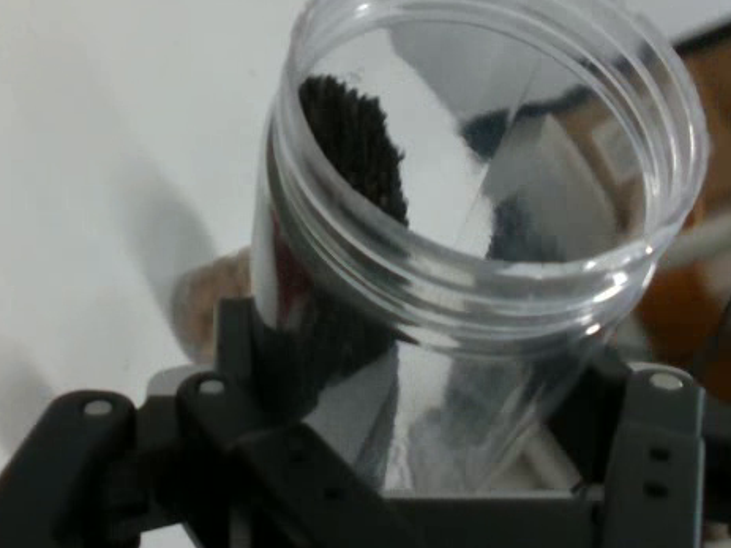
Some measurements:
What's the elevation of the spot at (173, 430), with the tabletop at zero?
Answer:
Its height is 9.7 inches.
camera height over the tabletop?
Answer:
It's 13.8 inches up.
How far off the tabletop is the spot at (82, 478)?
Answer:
It's 9.9 inches up.
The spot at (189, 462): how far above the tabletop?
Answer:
It's 9.8 inches up.
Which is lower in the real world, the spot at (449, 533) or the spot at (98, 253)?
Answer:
It's the spot at (98, 253).
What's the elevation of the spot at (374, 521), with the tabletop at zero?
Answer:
It's 11.4 inches up.
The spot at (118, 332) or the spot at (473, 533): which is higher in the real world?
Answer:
It's the spot at (473, 533).
